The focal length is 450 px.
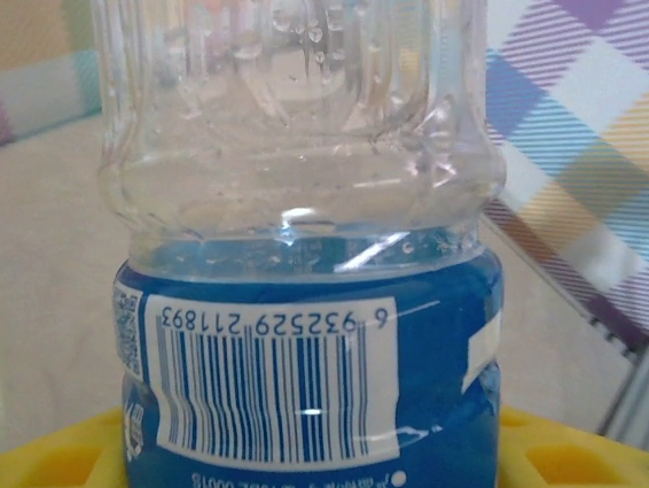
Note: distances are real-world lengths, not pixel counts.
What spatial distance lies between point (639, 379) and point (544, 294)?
0.534 feet

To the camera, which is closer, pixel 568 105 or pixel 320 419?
pixel 320 419

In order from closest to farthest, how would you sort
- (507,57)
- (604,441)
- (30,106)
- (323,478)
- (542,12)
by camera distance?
(323,478) → (604,441) → (30,106) → (542,12) → (507,57)

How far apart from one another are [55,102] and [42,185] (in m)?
0.115

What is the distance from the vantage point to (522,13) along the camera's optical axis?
23.30 inches

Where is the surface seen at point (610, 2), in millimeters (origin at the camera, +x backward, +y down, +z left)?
(-526, -276, -327)

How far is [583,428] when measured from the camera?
0.544 metres

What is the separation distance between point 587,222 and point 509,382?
0.278 metres

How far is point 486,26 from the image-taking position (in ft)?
2.067

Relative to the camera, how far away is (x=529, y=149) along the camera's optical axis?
66.9cm

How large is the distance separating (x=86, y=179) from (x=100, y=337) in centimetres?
19.9

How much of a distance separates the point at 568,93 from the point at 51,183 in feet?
2.143

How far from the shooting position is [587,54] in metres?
0.564

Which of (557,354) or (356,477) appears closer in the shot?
(356,477)

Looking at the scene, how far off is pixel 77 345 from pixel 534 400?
516mm

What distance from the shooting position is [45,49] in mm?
490

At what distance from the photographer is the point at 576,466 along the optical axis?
70 millimetres

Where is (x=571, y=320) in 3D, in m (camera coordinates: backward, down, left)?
(-0.633, 0.108, -0.345)

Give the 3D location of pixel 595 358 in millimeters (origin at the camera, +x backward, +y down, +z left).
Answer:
(-608, 155, -365)

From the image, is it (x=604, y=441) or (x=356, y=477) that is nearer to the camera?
(x=356, y=477)

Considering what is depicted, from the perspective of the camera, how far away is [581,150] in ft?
2.030

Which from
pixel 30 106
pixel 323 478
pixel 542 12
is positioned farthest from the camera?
pixel 542 12

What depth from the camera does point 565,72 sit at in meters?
0.589
